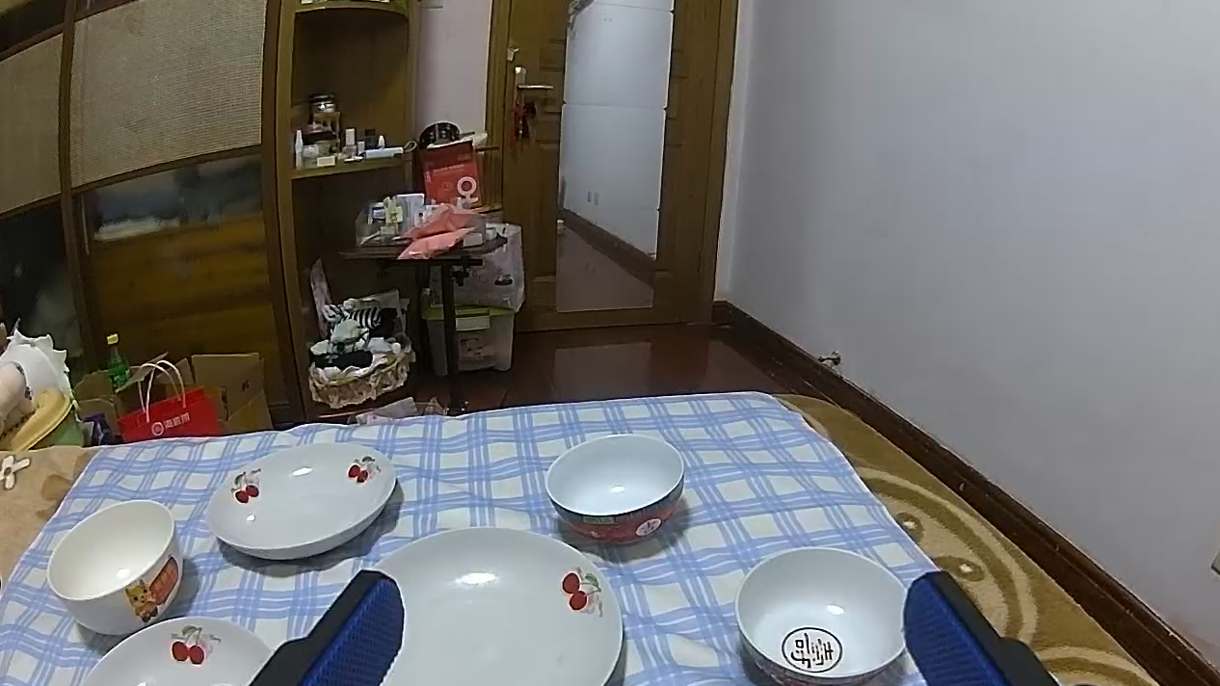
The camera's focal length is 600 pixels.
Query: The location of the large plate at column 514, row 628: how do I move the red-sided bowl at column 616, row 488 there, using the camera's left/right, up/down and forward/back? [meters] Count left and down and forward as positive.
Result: (0.062, 0.080, -0.127)
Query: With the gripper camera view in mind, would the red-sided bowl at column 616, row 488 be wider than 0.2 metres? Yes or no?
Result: no
